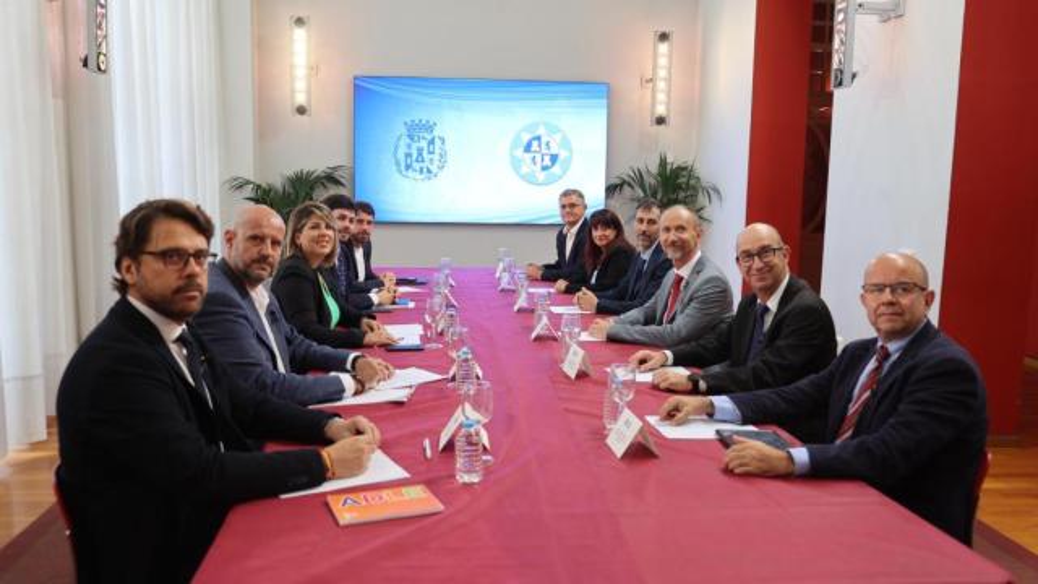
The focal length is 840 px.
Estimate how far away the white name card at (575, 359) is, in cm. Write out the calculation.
Edge pixels: (573, 342), (573, 380)
Actual size ≈ 13.5 cm
Size in the image = 380 − 342 = 38 px
Depth = focal length × actual size ÷ size in the image = 840 × 13.5 ÷ 38 = 298.4 cm
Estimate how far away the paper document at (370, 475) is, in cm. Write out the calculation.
Edge pixels: (280, 495), (409, 473)
Actual size ≈ 29.9 cm
Size in the image = √((409 − 280)² + (495 − 473)²) = 131 px
Depth = focal length × actual size ÷ size in the image = 840 × 29.9 ÷ 131 = 191.7 cm
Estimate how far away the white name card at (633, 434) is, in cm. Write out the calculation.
Edge pixels: (605, 443), (653, 443)
Actual size ≈ 12.2 cm
Size in the image = 653 − 605 = 48 px
Depth = focal length × actual size ÷ size in the image = 840 × 12.2 ÷ 48 = 213.5 cm
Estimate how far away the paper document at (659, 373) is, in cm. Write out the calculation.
Edge pixels: (634, 378), (691, 372)
Actual size ≈ 21.0 cm
Size in the image = √((691 − 634)² + (378 − 372)²) = 57 px
Depth = focal length × actual size ÷ size in the image = 840 × 21.0 ÷ 57 = 309.5 cm
